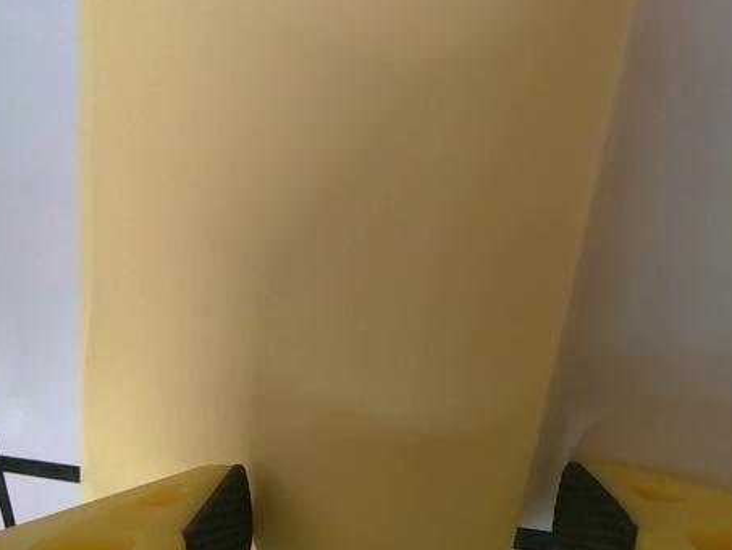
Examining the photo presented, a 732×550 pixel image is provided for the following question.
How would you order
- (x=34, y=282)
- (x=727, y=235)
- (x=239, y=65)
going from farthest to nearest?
(x=34, y=282), (x=239, y=65), (x=727, y=235)

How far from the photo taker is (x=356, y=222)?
9.5 centimetres

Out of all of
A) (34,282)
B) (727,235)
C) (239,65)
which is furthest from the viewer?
(34,282)

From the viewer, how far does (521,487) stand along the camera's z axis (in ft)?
0.308

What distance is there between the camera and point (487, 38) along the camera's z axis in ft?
0.265

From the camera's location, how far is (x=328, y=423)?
0.105 metres

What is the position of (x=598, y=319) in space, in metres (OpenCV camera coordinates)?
(0.031, 0.006, 0.084)

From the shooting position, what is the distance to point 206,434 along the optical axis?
0.381 ft

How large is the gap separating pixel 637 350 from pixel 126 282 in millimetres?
85

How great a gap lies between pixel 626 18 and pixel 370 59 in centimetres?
3.3

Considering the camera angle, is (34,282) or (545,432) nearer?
(545,432)

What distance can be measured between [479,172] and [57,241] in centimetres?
8.0

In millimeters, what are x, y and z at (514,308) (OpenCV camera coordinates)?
(21, 5, 88)

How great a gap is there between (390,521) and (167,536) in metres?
0.043

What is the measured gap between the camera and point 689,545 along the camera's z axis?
0.066 m

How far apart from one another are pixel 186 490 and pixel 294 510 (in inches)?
1.32

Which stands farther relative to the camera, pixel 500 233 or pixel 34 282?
pixel 34 282

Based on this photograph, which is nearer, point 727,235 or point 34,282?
point 727,235

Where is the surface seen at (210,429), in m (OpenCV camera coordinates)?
(-0.028, 0.027, 0.116)

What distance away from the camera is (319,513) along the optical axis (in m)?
0.109

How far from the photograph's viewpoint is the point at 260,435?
111 millimetres

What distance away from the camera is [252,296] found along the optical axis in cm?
10.5

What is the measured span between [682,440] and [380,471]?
4.5cm
